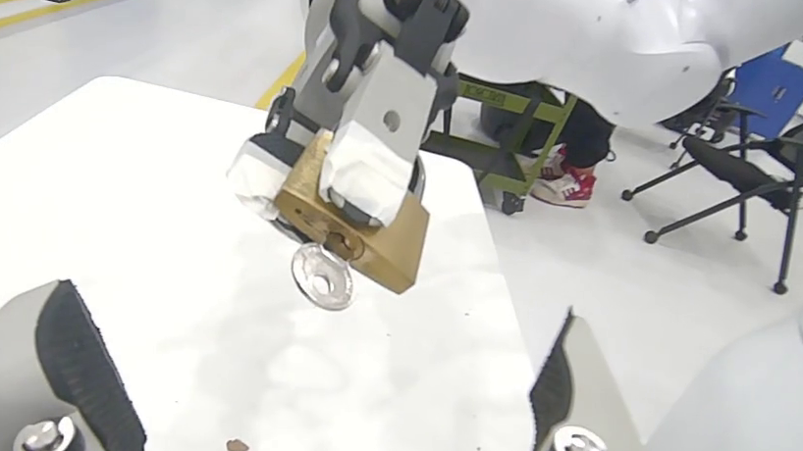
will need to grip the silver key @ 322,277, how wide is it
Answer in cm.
1.8 cm
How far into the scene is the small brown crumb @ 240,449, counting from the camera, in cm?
30.6 cm
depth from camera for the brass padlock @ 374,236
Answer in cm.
12.6 cm
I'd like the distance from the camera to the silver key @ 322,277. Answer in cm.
11.9 cm
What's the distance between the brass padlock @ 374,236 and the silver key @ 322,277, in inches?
0.8 in
